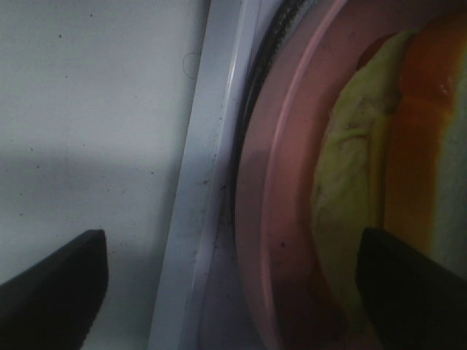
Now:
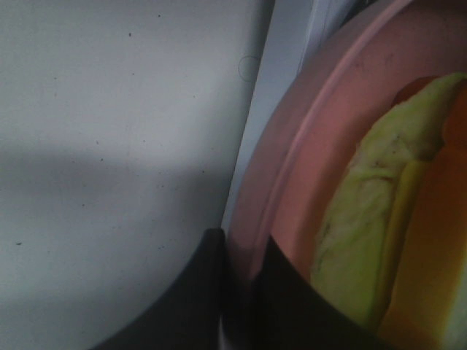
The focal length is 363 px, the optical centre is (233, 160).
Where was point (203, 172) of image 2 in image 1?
[151, 173]
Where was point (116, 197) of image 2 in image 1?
[57, 204]
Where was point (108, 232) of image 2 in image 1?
[51, 240]
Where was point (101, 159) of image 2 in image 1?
[38, 166]
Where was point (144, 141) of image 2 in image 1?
[83, 145]
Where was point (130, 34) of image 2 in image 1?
[60, 36]
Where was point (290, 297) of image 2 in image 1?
on the gripper
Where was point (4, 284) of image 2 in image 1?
out of view
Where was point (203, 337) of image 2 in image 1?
on the gripper
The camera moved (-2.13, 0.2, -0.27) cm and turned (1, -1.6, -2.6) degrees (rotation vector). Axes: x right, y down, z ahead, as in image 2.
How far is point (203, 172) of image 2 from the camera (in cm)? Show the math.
In image 1: (151, 173)
Lens distortion: small
With the camera's turn undone = (151, 173) rotated by (-1, 1.6, 2.6) degrees = (161, 176)
Parallax in x = 161 - 203 = -42 px
Pixels from centre = 161 - 233 = -72 px
Depth = (focal length * move right - pixels from centre * move ahead) / parallax = (363 * (-2.13) - (-72) * (-0.27)) / (-42) = (-773.19 - 19.44) / (-42) = -792.63 / (-42) = 18.9 cm
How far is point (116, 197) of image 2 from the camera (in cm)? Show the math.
In image 1: (57, 204)
Lens distortion: small
With the camera's turn undone = (57, 204) rotated by (-1, 1.6, 2.6) degrees = (67, 202)
Parallax in x = 67 - 116 = -49 px
Pixels from centre = 67 - 233 = -166 px
Depth = (focal length * move right - pixels from centre * move ahead) / parallax = (363 * (-2.13) - (-166) * (-0.27)) / (-49) = (-773.19 - 44.82) / (-49) = -818.01 / (-49) = 16.7 cm
